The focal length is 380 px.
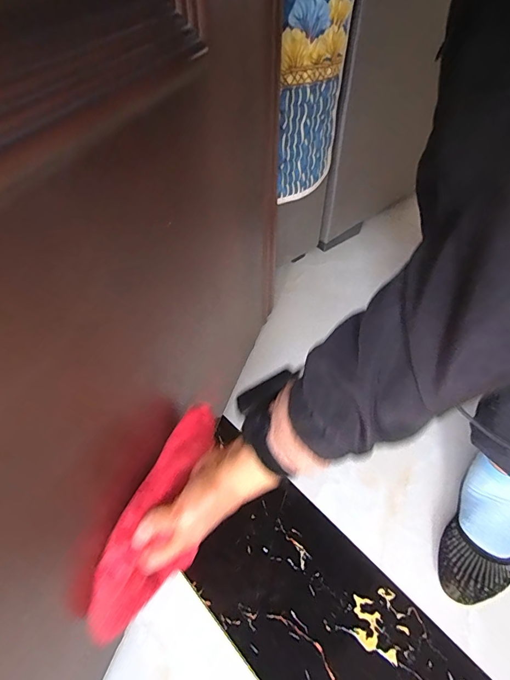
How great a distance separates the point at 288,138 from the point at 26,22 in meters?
0.514

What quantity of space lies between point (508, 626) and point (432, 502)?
0.518 feet

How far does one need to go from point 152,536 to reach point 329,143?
2.328ft

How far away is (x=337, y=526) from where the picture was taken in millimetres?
554

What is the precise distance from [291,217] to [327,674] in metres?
0.763

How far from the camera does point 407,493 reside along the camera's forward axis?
584 mm

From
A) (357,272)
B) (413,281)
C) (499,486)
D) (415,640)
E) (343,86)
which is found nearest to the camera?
(413,281)

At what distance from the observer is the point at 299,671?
44.3cm

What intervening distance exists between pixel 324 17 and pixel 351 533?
752 mm

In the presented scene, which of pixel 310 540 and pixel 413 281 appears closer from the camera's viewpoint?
pixel 413 281

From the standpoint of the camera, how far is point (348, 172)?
830 mm

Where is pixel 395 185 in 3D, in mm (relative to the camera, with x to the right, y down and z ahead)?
(370, -407, 1006)

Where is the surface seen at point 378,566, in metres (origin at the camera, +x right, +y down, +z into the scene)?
(0.169, 0.310, 0.522)

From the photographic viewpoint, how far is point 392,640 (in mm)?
464

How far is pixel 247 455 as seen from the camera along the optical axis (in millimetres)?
324

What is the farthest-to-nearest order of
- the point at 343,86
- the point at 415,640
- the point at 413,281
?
the point at 343,86
the point at 415,640
the point at 413,281

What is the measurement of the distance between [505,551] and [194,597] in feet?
1.340

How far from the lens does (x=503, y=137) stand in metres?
0.443

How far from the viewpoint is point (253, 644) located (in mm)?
458

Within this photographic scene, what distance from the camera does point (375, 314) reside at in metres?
0.256

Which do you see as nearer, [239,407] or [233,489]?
[233,489]

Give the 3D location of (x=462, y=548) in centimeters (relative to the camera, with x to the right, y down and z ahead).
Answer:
(27.2, 27.3, 50.1)

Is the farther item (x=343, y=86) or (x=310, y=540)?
(x=343, y=86)
